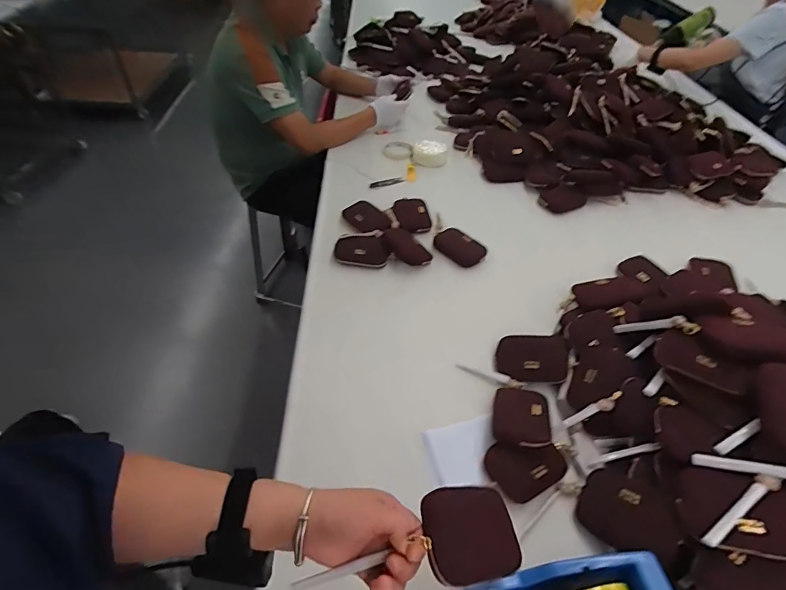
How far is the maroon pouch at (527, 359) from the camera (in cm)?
71.0
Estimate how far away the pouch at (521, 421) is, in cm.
62.6
